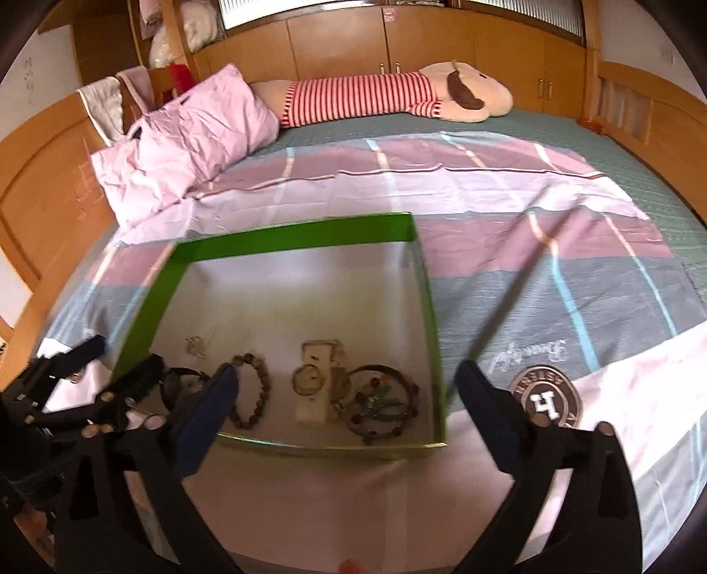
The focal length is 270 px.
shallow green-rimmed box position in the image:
(423, 283)
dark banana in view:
no
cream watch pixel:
(316, 384)
